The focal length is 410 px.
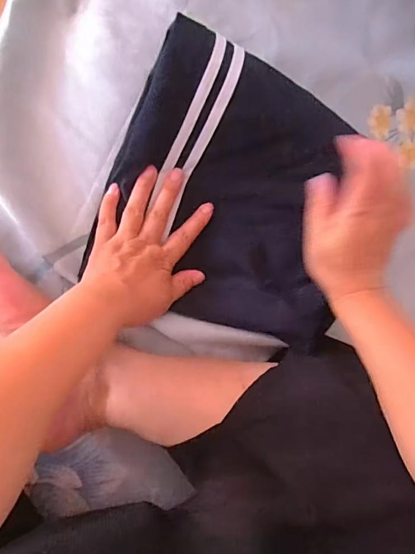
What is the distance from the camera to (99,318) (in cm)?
32.2

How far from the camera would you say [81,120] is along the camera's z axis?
406 millimetres

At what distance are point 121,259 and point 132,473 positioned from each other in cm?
23.7

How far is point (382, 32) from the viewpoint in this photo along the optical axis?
1.439ft

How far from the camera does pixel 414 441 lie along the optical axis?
0.323 metres

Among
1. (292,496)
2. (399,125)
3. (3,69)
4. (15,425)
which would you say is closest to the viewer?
(15,425)

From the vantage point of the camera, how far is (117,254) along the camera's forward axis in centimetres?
38.6

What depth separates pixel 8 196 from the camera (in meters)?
0.383

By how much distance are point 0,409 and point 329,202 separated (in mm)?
299

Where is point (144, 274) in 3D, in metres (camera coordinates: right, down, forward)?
(-0.058, -0.002, 0.380)

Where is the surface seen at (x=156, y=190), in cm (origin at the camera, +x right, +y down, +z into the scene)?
(-5.0, -8.6, 41.1)

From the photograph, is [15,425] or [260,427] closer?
[15,425]

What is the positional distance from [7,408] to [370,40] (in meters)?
0.480

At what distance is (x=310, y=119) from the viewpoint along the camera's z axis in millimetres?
393

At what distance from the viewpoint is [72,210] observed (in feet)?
1.353

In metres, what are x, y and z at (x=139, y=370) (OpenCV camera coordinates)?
(-0.062, 0.086, 0.380)

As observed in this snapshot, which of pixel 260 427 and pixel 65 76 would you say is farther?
pixel 65 76

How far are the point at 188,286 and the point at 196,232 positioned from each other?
56 millimetres

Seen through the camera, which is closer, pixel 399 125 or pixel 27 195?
pixel 27 195

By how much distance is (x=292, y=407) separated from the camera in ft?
1.220

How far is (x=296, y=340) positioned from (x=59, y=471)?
28.2 cm

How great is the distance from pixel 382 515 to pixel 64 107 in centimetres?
46.2

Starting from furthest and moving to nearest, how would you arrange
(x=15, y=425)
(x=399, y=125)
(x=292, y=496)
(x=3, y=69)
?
1. (x=399, y=125)
2. (x=3, y=69)
3. (x=292, y=496)
4. (x=15, y=425)
